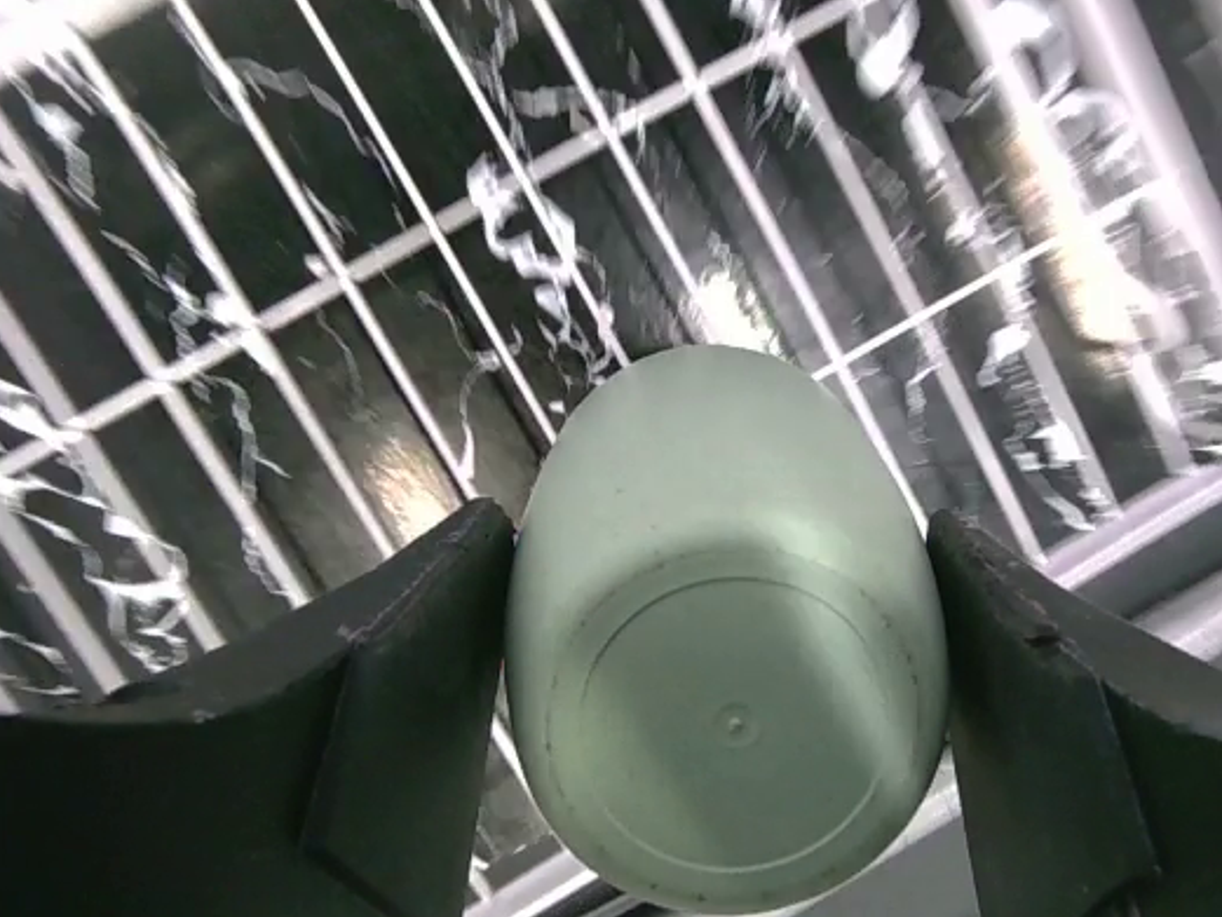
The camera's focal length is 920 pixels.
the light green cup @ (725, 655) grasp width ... 5.4 cm.
